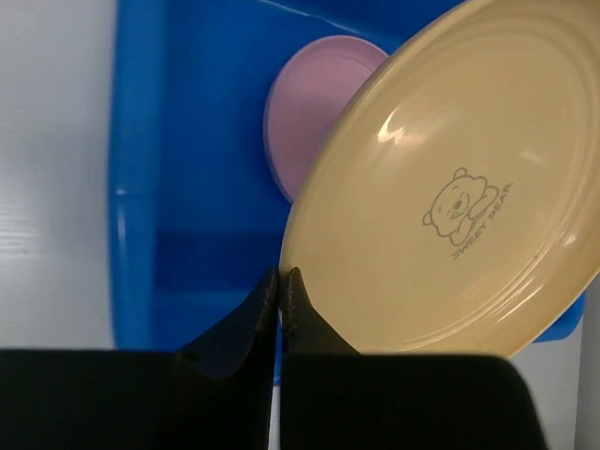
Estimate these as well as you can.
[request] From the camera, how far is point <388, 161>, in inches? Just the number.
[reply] 6.4
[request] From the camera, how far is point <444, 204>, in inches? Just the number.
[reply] 7.5
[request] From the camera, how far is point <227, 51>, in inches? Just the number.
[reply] 16.3
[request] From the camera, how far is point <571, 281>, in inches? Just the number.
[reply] 9.2
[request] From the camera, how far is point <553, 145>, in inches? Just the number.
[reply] 7.8
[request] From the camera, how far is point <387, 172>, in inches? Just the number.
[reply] 6.5
